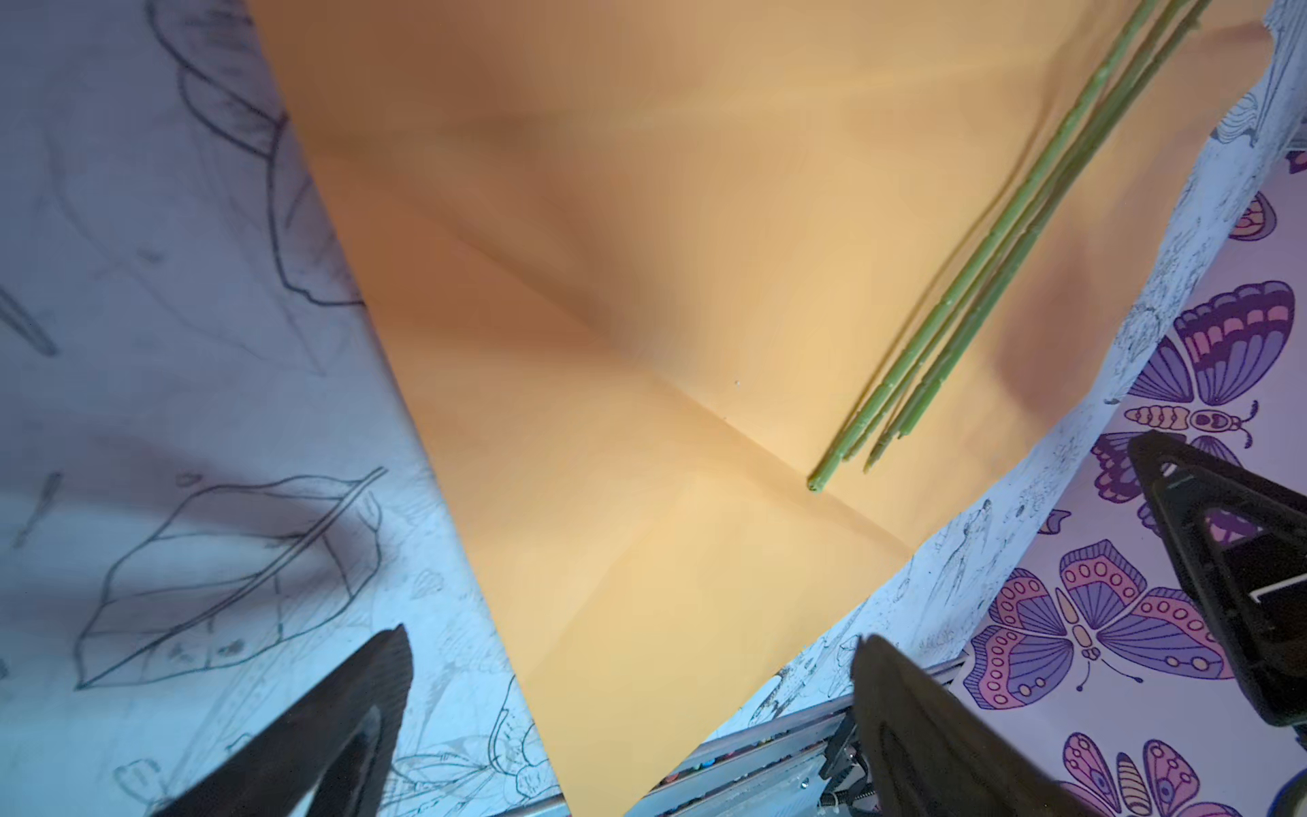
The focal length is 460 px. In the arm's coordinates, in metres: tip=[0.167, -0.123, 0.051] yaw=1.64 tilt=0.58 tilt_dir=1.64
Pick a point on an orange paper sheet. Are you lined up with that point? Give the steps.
Orange paper sheet: pixel (660, 208)
Where the gripper would land: (535, 530)
Offset right in the image ≈ 0.037 m
Offset up in the image ≈ 0.077 m
Image right, in the arm's axes = (cos(yaw), sin(yaw)) = (cos(1.64), sin(1.64)) = (-0.069, 0.998)
Image up, in the arm's axes = (-sin(yaw), cos(yaw)) = (-0.998, -0.069)
Move = offset right * image right + offset up * image up = 0.037 * (-0.069, 0.998) + 0.077 * (-0.998, -0.069) = (-0.079, 0.032) m
Target = tip + move = (0.167, -0.123) + (-0.079, 0.032) = (0.088, -0.091) m
Length of the move = sqrt((-0.079)^2 + 0.032^2) = 0.085 m
Lined up (within 0.02 m)? 0.085 >= 0.02, so no
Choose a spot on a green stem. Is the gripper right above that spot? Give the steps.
Green stem: pixel (941, 313)
Where the gripper would land: (535, 530)
Offset right in the image ≈ 0.188 m
Offset up in the image ≈ 0.030 m
Image right, in the arm's axes = (cos(yaw), sin(yaw)) = (cos(1.64), sin(1.64)) = (-0.069, 0.998)
Image up, in the arm's axes = (-sin(yaw), cos(yaw)) = (-0.998, -0.069)
Move = offset right * image right + offset up * image up = 0.188 * (-0.069, 0.998) + 0.030 * (-0.998, -0.069) = (-0.043, 0.186) m
Target = tip + move = (0.167, -0.123) + (-0.043, 0.186) = (0.124, 0.063) m
Length of the move = sqrt((-0.043)^2 + 0.186^2) = 0.191 m
Lined up (within 0.02 m)? 0.191 >= 0.02, so no
